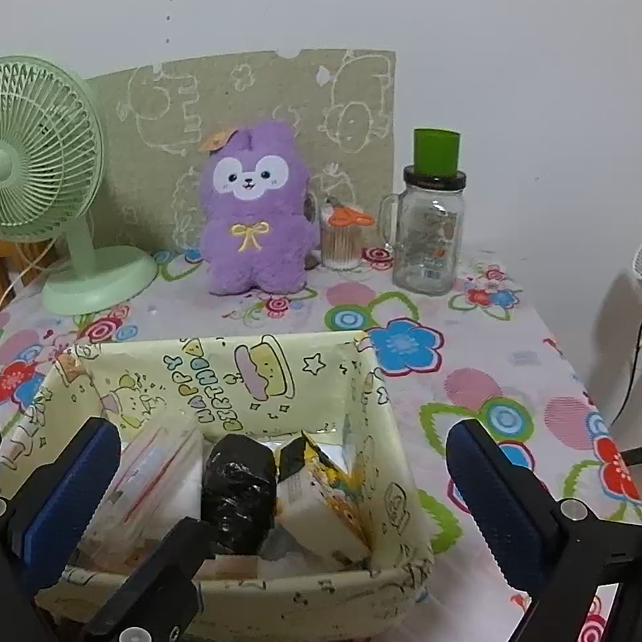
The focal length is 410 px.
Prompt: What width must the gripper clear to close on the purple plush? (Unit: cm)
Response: Roughly 12.0 cm.

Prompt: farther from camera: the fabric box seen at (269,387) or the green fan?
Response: The green fan.

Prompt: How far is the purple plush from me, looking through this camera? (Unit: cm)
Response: Roughly 45.5 cm.

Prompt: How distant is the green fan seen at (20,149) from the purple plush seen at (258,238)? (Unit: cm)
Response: Roughly 28.2 cm.

